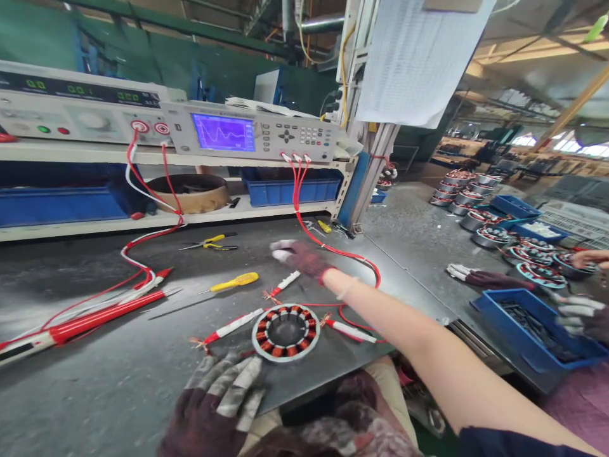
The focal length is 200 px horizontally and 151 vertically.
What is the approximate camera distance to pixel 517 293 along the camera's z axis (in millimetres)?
472

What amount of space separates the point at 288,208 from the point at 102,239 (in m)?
0.55

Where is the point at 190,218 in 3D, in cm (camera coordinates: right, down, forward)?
(-34.0, -3.9, 65.2)

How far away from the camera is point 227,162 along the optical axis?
0.55 meters

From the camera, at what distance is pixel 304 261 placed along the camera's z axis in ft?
1.28

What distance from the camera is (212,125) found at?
480 mm

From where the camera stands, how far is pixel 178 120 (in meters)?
0.46

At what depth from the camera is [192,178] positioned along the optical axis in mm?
720

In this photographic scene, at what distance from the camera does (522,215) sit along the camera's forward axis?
82.7 cm

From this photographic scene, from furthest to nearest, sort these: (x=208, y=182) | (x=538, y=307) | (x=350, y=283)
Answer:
(x=208, y=182), (x=538, y=307), (x=350, y=283)

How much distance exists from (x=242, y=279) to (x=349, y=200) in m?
0.50

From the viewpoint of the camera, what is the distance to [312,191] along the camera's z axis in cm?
74.6

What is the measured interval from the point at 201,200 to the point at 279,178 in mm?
301

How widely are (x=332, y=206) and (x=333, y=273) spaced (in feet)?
1.55

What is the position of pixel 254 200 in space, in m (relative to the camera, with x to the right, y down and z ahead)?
(-0.166, -0.127, 0.711)

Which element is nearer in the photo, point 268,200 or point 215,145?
point 215,145

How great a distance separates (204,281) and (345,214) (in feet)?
1.76

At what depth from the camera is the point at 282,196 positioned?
2.365 ft

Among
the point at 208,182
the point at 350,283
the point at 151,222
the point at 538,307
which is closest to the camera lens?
the point at 350,283

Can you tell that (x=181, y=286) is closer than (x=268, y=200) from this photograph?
Yes

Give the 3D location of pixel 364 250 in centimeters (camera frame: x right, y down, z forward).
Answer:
(20.6, 9.8, 65.7)

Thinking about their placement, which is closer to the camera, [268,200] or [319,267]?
[319,267]

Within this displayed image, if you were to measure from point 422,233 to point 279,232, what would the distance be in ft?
1.97
